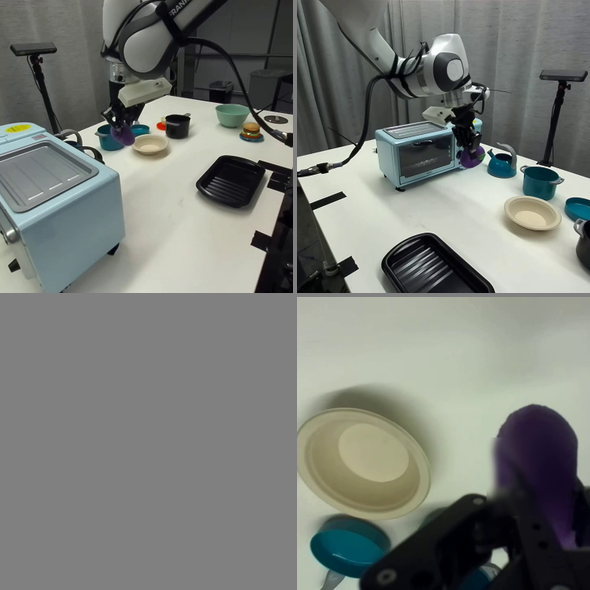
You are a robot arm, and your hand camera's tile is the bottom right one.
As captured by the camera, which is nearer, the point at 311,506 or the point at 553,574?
the point at 553,574

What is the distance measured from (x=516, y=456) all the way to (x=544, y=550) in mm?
60

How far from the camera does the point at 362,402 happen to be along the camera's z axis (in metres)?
0.355

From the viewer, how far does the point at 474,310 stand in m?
0.280

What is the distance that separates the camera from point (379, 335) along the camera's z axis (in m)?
0.310

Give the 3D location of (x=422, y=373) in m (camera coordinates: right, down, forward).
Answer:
(-0.021, -0.075, 0.323)

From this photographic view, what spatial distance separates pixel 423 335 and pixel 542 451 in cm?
21.2

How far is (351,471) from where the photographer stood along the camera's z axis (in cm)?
41.1

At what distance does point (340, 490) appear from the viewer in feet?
1.318

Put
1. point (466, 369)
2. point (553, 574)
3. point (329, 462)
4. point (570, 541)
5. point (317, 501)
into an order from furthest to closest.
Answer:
point (317, 501) > point (329, 462) > point (466, 369) > point (570, 541) > point (553, 574)

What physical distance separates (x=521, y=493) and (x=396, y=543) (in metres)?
0.402

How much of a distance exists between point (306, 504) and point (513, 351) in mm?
365

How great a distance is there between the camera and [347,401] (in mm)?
357

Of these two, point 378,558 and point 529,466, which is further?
point 378,558

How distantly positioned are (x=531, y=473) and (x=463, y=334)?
0.664 feet

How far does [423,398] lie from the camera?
338 mm

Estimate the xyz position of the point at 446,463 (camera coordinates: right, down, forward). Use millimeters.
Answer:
(4, 25, 382)

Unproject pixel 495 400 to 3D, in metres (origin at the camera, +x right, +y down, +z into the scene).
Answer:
(0.058, -0.047, 0.325)

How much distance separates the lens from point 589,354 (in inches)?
11.06

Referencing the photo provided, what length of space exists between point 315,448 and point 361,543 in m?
0.193

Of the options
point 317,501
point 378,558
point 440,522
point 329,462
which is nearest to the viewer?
point 440,522

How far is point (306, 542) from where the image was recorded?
515 mm

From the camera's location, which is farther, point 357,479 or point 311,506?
point 311,506
